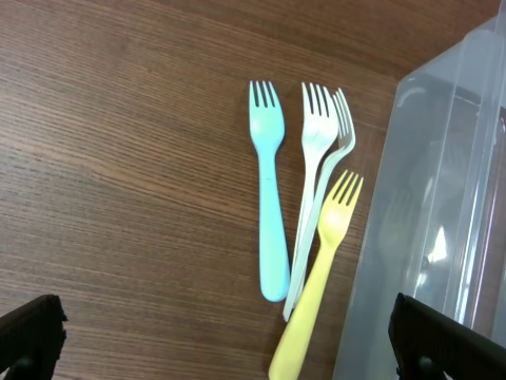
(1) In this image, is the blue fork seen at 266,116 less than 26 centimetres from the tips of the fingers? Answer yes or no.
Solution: Yes
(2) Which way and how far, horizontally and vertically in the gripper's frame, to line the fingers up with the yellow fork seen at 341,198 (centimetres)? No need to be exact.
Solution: right by 8, down by 5
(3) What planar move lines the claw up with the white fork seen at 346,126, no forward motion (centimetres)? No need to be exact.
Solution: right by 9, up by 0
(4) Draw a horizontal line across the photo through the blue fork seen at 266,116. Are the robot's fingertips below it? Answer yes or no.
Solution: Yes
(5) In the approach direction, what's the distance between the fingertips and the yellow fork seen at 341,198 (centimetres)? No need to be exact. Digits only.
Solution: 16
